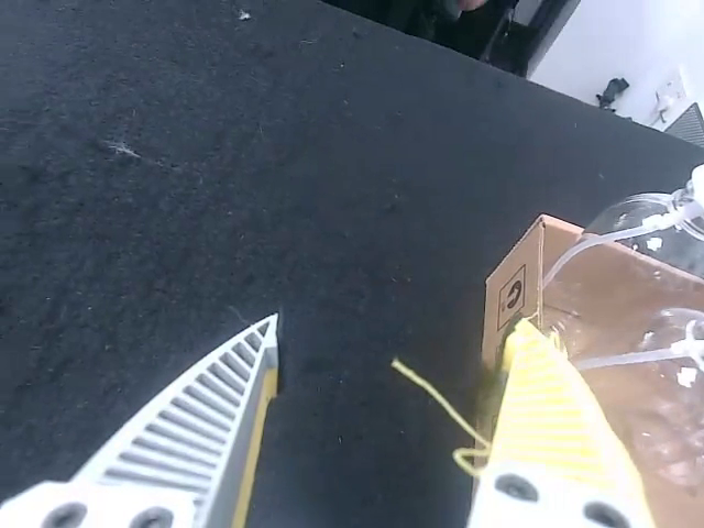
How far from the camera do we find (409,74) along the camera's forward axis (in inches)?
13.31

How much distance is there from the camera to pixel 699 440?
140 millimetres

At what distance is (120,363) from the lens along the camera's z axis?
0.606 feet

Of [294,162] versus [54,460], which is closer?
[54,460]

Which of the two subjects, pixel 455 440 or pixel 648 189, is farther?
pixel 648 189

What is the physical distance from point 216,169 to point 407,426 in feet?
0.49

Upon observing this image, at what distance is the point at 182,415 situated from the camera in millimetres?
92

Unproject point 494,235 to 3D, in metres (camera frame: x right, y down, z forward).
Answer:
(0.084, -0.012, 0.270)

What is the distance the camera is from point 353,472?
0.18 metres

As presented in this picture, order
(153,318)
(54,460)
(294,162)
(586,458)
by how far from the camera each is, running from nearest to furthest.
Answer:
(586,458)
(54,460)
(153,318)
(294,162)

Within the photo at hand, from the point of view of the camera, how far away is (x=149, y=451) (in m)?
0.08

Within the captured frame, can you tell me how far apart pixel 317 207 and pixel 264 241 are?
0.116 ft

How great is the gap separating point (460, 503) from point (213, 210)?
0.526 feet

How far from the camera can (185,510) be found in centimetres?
6.8

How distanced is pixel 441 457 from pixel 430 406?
0.02 m

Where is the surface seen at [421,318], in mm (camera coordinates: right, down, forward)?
(38, 28, 228)

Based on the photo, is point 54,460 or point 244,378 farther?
point 54,460

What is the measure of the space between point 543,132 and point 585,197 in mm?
57

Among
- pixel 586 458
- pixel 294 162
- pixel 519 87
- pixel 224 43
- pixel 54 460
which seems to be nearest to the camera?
pixel 586 458

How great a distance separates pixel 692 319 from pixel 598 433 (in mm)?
62

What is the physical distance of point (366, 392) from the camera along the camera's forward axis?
0.664 feet

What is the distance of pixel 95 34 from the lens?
27.9cm

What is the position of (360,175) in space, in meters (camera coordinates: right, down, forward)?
(0.011, -0.045, 0.271)
